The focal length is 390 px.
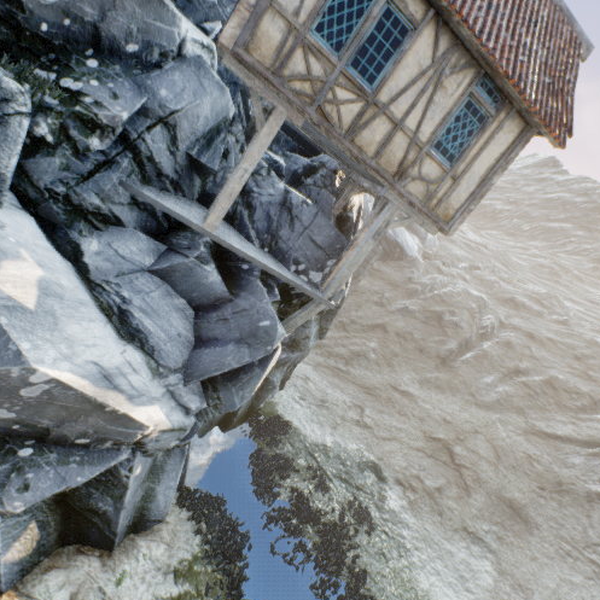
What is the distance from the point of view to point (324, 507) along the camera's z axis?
13.5 m

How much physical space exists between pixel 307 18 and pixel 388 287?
26730mm

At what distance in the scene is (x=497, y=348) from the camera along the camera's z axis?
97.0 feet

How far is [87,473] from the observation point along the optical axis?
22.9ft

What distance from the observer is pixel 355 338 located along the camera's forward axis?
26.2m

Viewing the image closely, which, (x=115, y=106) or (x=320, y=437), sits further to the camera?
(x=320, y=437)

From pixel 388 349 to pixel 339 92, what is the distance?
20.8m

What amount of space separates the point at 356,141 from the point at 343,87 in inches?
40.3

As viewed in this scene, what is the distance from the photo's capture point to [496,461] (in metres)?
19.7

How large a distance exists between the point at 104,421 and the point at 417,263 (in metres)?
33.1

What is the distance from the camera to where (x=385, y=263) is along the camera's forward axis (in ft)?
117

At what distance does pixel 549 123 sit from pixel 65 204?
9923 mm

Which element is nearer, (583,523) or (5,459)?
(5,459)

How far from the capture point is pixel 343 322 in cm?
2737

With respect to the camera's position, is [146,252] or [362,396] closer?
[146,252]

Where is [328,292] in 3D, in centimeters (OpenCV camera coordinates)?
(76, -16, 963)

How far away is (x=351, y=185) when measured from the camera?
11802 millimetres

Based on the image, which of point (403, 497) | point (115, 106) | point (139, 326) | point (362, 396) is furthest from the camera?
point (362, 396)

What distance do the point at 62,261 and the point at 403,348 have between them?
23440mm

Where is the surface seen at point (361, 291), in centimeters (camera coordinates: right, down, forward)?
(511, -63, 3112)

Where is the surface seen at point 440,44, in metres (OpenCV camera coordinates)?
(2.75, -4.97, 7.47)

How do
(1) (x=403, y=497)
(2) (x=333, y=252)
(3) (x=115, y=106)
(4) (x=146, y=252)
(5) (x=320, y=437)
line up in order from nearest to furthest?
(3) (x=115, y=106), (4) (x=146, y=252), (2) (x=333, y=252), (1) (x=403, y=497), (5) (x=320, y=437)

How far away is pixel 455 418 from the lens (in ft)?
71.9
